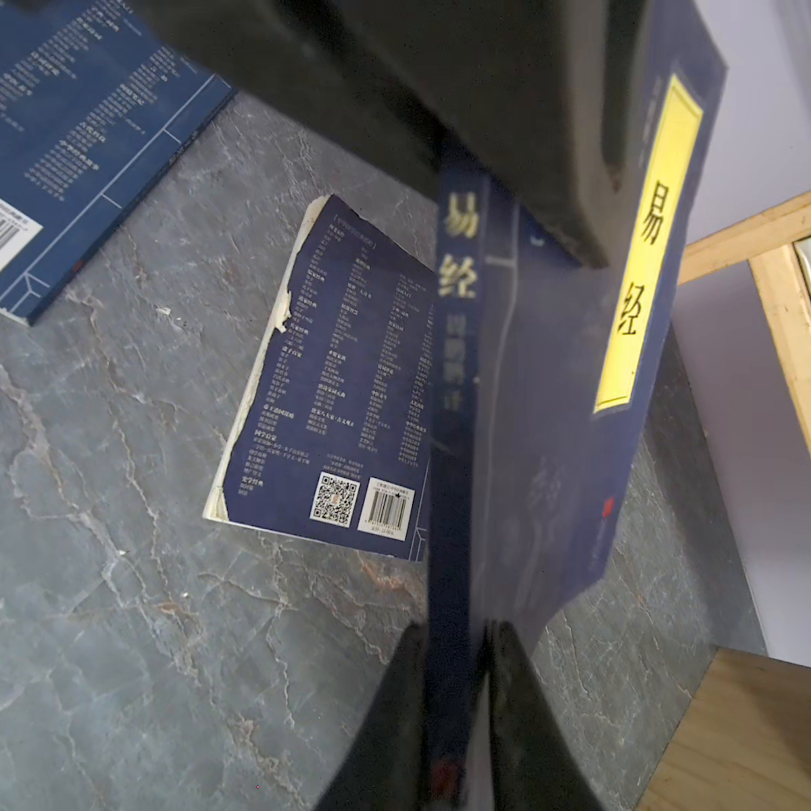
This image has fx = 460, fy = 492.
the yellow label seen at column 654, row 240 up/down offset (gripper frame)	up: 7cm
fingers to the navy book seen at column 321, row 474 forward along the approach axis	15cm
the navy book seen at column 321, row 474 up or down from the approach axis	down
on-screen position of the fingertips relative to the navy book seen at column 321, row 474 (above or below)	below
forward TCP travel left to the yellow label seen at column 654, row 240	7cm
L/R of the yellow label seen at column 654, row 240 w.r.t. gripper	right
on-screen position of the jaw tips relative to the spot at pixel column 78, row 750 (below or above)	above
